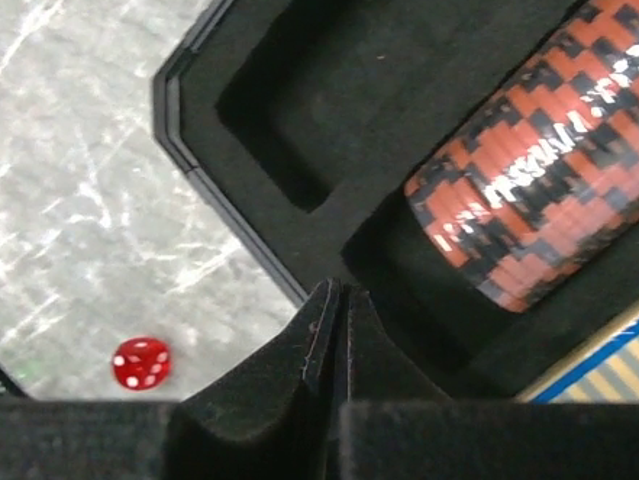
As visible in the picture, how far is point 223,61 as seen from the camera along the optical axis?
0.533 ft

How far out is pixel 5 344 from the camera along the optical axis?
0.341m

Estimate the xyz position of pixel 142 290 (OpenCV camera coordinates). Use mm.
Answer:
(-77, 22, 284)

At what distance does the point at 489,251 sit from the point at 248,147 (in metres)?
0.073

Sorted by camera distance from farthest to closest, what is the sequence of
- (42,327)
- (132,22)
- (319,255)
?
1. (42,327)
2. (132,22)
3. (319,255)

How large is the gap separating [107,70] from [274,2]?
0.451ft

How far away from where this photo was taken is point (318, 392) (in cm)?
8.4

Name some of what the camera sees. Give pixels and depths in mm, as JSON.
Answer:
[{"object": "orange-black chip roll", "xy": [594, 125], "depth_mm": 109}]

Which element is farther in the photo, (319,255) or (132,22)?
(132,22)

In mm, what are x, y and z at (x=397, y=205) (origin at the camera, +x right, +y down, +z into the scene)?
(20, -9, 156)

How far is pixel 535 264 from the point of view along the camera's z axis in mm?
121

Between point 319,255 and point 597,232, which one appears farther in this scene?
point 319,255

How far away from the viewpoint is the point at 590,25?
11.2 cm

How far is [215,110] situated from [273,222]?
0.033 m

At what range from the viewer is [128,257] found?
0.284m

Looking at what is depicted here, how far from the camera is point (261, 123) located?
179 mm

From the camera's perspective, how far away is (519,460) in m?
0.031

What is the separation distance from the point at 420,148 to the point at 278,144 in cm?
4.9
